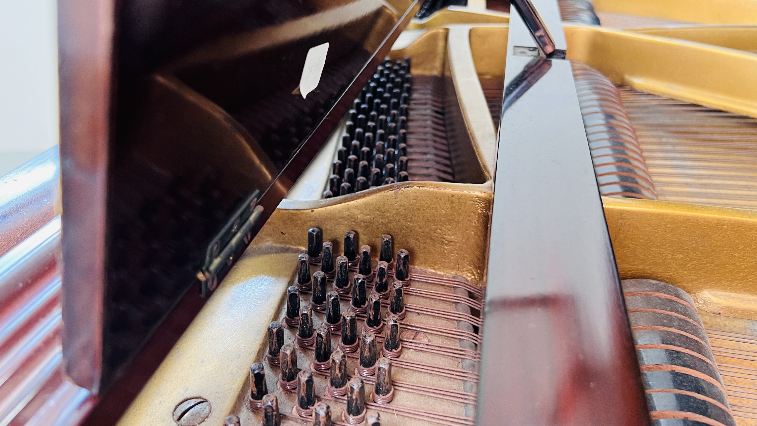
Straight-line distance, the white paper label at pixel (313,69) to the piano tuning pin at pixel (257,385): 21 centimetres.
